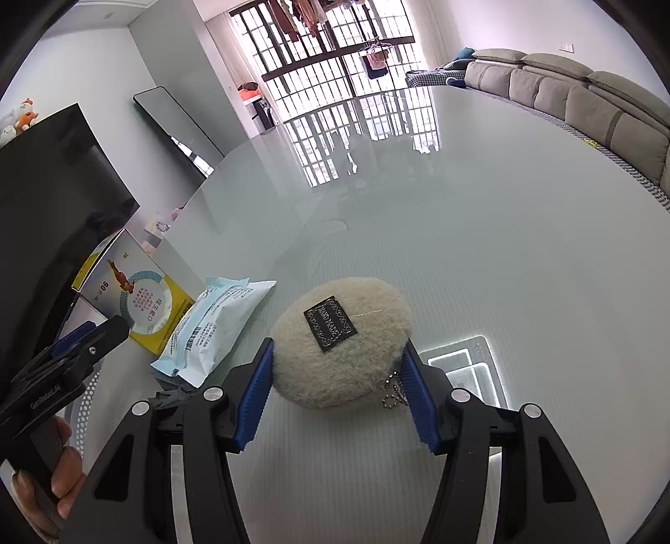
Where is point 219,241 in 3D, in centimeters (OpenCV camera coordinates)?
(-15.8, -5.9, 32.2)

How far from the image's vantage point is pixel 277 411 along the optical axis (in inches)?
5.77

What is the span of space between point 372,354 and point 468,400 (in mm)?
43

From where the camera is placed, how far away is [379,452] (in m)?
0.114

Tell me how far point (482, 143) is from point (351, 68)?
3674 millimetres

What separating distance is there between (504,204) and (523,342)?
14.2 centimetres

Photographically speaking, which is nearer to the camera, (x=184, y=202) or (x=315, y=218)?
(x=315, y=218)

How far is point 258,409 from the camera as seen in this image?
0.085m

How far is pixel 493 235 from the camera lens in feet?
0.591

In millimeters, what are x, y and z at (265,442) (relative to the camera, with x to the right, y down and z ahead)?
(-44, 98, 134)

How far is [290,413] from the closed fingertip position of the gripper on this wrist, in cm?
5.4

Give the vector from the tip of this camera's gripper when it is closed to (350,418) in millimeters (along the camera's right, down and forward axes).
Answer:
(8, 39, 2)

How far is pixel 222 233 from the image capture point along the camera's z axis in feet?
1.094

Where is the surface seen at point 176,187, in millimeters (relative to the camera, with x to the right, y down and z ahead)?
(-1166, -718, 1530)

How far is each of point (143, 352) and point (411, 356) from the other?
287 millimetres

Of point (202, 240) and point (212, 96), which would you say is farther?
point (212, 96)

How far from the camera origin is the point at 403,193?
25.5 cm

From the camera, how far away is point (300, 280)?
21.8cm

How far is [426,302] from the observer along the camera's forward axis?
0.164m

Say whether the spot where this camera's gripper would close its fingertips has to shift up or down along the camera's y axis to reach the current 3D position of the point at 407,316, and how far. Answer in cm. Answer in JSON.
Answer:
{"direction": "up", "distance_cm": 2.3}

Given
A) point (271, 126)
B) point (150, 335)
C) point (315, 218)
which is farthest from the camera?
point (271, 126)

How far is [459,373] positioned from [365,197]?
20.9 cm

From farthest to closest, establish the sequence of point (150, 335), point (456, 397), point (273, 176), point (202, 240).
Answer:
point (273, 176) > point (202, 240) > point (150, 335) > point (456, 397)

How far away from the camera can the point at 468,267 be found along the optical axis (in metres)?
0.170

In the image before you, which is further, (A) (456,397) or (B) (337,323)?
(B) (337,323)

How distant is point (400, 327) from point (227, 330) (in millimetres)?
128

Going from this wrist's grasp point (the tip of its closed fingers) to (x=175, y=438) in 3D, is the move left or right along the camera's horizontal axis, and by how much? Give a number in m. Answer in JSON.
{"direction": "left", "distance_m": 0.053}
